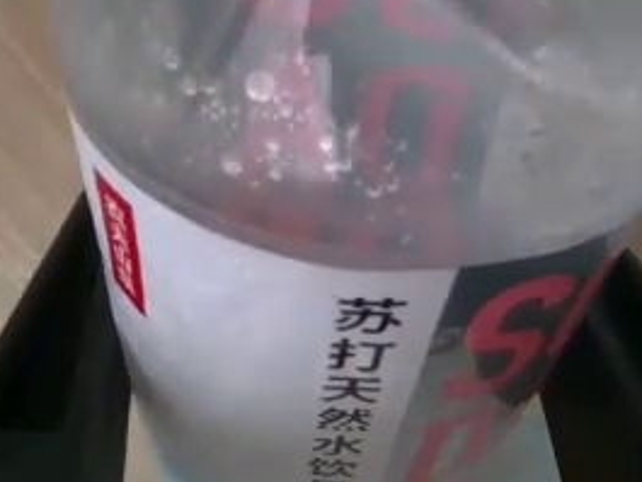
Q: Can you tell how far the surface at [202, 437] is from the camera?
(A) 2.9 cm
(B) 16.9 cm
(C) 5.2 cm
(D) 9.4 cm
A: (D)
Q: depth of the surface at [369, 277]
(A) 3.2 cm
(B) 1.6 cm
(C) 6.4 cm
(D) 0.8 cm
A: (C)
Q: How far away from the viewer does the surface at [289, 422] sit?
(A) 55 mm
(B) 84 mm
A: (B)
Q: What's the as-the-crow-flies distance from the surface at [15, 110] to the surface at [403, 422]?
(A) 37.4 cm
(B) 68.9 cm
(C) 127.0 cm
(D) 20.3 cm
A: (A)
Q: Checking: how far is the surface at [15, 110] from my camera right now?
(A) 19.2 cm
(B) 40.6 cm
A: (B)
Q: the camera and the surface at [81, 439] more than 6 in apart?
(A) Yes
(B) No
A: (B)
